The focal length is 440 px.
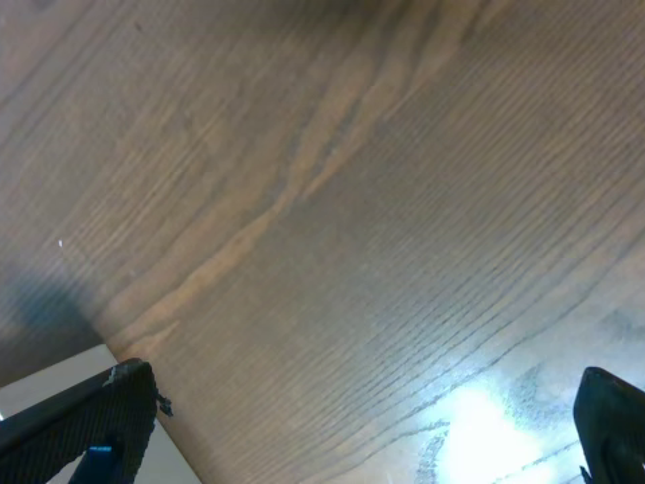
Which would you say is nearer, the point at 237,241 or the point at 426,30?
the point at 426,30

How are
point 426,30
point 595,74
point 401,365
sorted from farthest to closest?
point 401,365
point 426,30
point 595,74

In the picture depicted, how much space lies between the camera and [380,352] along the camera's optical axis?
0.298 metres

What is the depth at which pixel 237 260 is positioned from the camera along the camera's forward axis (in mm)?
325

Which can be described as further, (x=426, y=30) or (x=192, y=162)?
(x=192, y=162)

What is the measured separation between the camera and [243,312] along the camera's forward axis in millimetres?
329

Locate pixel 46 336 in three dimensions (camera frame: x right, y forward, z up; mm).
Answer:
(-236, 394, -81)

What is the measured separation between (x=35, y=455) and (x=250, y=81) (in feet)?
0.900

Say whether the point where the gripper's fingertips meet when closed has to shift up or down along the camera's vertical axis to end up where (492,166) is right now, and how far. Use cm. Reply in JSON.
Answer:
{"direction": "up", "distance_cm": 8.1}

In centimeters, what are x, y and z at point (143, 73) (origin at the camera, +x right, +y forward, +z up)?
(-13.1, 33.1, 12.4)

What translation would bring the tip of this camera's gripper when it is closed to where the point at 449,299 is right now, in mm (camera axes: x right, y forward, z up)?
(75, 183, -3)

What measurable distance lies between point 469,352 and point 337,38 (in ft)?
0.727

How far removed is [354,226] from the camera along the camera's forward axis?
0.293 meters

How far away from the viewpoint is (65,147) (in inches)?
14.24

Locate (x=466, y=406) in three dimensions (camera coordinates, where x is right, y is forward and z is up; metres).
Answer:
(0.097, 0.283, -0.110)

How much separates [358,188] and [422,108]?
0.066 m

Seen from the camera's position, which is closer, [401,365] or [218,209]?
[401,365]

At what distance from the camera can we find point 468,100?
0.259 meters

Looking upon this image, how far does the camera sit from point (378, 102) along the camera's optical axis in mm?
277

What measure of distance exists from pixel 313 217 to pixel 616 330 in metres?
0.203

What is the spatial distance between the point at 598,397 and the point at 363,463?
0.876 feet

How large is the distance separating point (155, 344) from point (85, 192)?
13.3 cm

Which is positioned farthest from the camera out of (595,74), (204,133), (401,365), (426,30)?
(204,133)

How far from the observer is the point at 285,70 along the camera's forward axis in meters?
0.295

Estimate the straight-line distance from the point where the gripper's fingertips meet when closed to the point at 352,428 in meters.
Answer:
0.239

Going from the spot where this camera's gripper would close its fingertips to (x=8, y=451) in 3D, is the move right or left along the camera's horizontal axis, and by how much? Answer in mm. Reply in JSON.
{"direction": "left", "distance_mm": 53}

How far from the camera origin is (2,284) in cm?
40.3
